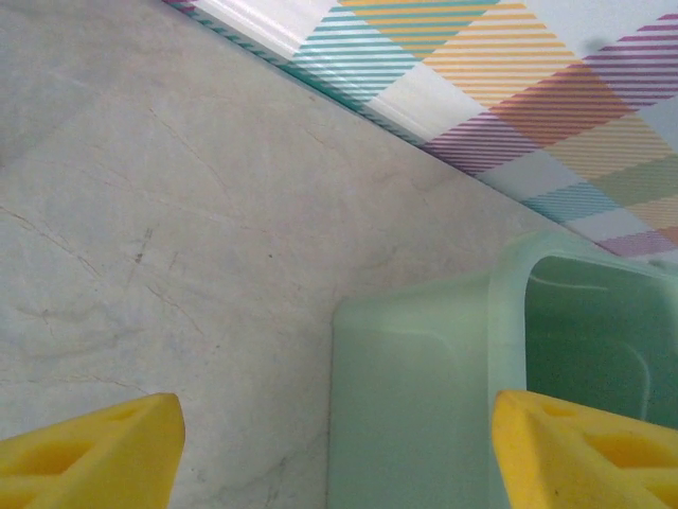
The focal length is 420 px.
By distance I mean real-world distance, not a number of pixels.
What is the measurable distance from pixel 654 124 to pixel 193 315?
0.433m

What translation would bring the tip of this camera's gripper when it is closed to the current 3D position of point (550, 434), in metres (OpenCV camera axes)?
(0.036, -0.005, -0.022)

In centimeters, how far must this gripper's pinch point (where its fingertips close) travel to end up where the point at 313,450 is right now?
27.2

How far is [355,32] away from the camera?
33.7 cm

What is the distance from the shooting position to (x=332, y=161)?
0.386 m

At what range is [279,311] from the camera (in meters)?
0.337

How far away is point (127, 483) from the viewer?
2.78 inches

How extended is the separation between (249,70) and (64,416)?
11.45 inches

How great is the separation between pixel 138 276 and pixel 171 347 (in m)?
0.054

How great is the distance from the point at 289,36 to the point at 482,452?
1.112 feet

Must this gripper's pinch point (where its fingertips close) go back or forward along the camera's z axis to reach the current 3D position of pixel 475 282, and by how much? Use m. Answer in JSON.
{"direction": "forward", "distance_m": 0.133}

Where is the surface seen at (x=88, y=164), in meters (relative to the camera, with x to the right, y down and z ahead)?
(-0.165, -0.061, 0.278)

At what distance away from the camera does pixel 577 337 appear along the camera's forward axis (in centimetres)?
38.2

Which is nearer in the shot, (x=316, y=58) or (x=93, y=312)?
(x=93, y=312)

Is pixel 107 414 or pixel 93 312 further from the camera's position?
pixel 93 312

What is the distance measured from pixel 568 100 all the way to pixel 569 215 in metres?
0.242

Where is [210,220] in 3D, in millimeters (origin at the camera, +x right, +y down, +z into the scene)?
(-94, -27, 317)

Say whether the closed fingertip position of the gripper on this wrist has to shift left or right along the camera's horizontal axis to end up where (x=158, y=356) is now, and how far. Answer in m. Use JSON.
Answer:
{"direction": "left", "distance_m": 0.121}

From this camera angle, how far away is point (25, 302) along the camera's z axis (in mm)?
249

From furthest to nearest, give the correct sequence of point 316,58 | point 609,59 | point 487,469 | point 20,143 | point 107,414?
point 316,58 > point 609,59 > point 20,143 > point 487,469 > point 107,414

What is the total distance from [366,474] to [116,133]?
296 millimetres

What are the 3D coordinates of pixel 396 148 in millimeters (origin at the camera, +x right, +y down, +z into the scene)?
(66, -111, 432)

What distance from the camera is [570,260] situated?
22.8 cm

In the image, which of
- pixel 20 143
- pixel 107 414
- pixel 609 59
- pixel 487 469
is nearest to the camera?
pixel 107 414

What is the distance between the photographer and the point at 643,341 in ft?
1.118

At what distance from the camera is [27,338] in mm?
247

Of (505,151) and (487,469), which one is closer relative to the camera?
(487,469)
